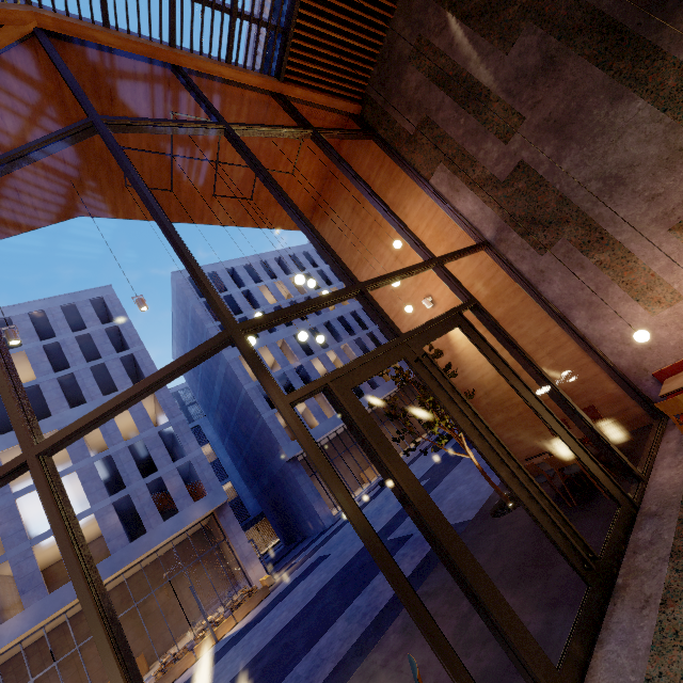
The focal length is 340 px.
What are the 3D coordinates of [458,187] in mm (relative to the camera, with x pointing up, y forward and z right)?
(3374, 7473, 2557)

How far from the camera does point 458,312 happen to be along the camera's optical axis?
5551mm

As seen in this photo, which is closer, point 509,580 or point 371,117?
point 509,580

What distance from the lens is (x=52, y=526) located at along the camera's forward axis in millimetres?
3100

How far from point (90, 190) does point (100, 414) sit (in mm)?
7418

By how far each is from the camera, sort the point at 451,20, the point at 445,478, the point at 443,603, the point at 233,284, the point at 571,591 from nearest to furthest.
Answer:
the point at 571,591, the point at 443,603, the point at 451,20, the point at 445,478, the point at 233,284

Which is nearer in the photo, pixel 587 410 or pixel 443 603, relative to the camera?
pixel 443 603

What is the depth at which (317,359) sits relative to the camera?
34781 mm

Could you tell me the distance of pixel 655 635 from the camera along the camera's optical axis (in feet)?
9.89

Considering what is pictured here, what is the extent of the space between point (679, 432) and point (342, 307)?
34444 mm

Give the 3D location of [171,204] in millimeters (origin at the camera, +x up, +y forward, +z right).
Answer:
(3708, 9234, -4603)

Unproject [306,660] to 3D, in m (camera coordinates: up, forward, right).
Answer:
(-7.81, 8.37, -0.85)

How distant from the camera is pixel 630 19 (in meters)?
4.89

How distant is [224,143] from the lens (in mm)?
8398

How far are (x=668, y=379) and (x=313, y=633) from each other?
10.5 m

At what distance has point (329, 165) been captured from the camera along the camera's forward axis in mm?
9938

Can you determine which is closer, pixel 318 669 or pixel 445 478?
pixel 318 669

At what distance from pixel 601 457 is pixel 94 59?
1209 centimetres

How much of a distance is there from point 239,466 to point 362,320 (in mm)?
21852

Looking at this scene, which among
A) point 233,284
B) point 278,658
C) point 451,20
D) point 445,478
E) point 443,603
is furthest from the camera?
point 233,284

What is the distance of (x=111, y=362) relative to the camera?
86.5 ft

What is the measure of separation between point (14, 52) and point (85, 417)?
6.80 metres

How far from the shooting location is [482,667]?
3979 millimetres
